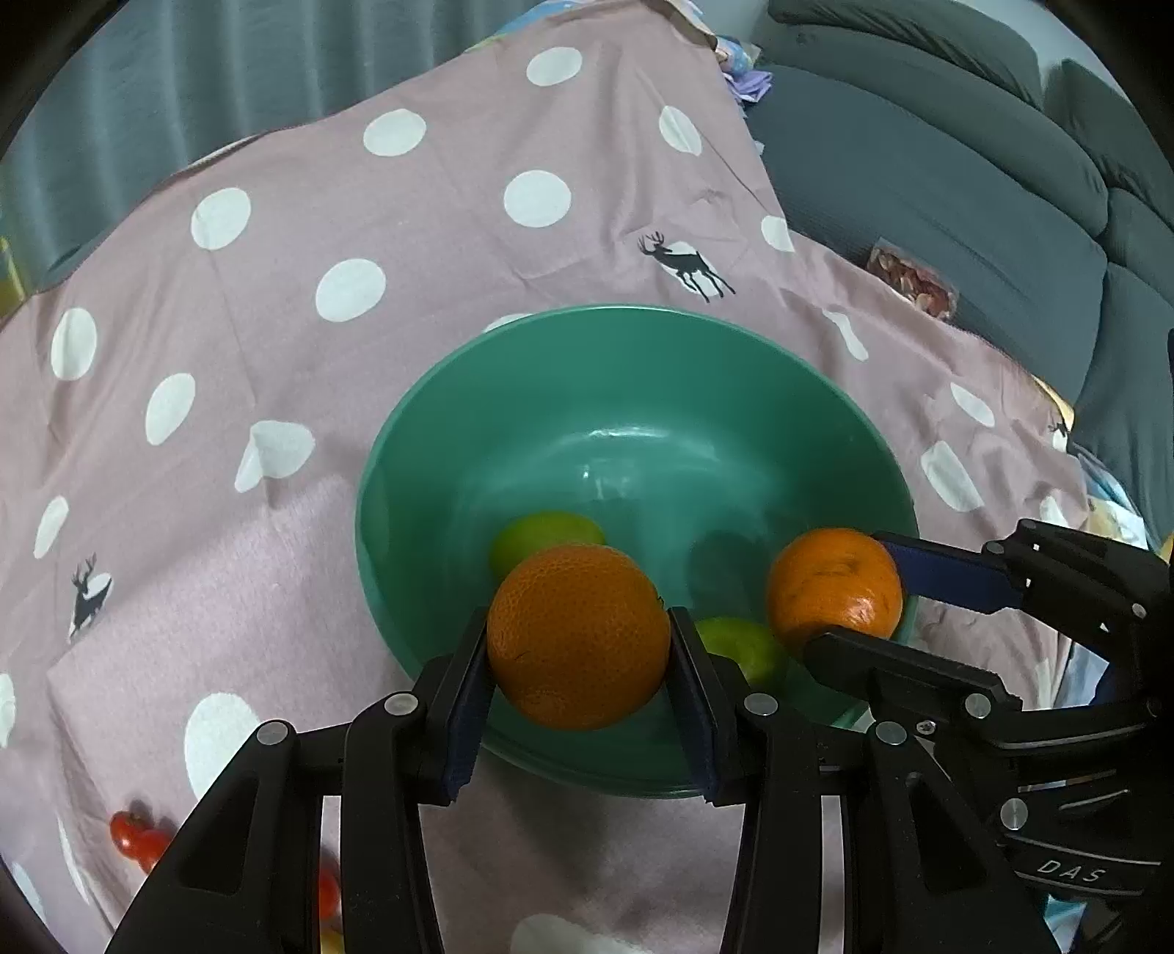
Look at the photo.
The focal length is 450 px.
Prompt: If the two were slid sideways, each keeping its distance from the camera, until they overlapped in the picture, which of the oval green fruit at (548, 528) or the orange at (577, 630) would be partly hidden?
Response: the oval green fruit

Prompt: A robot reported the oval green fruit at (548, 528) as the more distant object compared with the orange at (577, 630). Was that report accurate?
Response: yes

